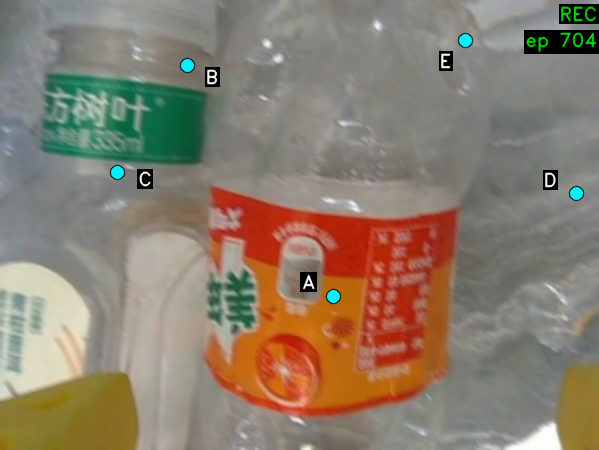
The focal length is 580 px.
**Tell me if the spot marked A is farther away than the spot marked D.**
no

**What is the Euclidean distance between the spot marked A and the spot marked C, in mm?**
60

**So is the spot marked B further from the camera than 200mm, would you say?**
no

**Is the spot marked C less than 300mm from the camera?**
yes

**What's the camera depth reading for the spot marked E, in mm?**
151

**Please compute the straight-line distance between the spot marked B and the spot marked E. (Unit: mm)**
74

